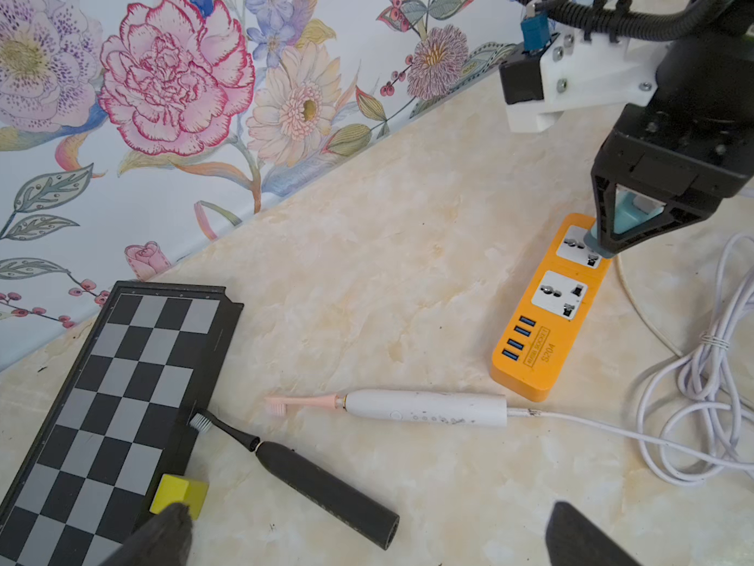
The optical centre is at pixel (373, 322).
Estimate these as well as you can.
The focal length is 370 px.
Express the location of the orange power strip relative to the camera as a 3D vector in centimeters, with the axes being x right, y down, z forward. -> (14.5, -0.2, 29.2)
